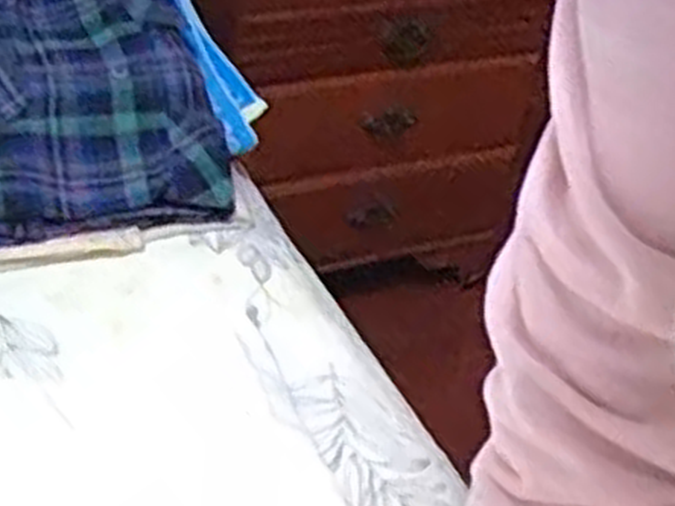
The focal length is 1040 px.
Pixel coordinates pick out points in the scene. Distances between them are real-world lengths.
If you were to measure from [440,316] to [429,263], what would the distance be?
9.5 centimetres

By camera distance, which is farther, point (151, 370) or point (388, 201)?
point (388, 201)

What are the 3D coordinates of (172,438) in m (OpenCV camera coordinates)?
(-0.096, 0.108, 0.600)

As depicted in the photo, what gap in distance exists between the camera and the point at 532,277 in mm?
345

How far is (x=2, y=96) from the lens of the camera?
780 mm

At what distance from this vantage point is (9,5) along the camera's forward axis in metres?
0.866

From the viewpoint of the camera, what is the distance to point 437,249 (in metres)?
1.685

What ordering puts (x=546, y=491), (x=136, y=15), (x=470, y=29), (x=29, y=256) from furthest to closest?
1. (x=470, y=29)
2. (x=136, y=15)
3. (x=29, y=256)
4. (x=546, y=491)

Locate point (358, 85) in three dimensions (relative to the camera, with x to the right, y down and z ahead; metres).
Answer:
(0.027, -0.223, 1.388)

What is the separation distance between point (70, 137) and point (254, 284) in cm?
18.2

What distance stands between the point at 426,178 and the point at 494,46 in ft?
0.776

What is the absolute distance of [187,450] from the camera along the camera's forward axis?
593 millimetres

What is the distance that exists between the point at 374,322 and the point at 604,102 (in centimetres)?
137.1

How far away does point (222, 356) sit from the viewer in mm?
656

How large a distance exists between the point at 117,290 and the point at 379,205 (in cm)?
86.3

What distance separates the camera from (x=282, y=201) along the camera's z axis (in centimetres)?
139.6

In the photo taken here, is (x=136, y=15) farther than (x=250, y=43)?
No

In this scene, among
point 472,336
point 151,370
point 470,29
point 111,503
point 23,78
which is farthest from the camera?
point 472,336

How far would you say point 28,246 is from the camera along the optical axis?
719mm

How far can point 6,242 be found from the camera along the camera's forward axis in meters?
0.710

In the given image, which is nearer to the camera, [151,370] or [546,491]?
[546,491]

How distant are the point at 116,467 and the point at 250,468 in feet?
0.250

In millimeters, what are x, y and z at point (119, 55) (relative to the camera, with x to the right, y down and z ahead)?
(-177, -161, 834)
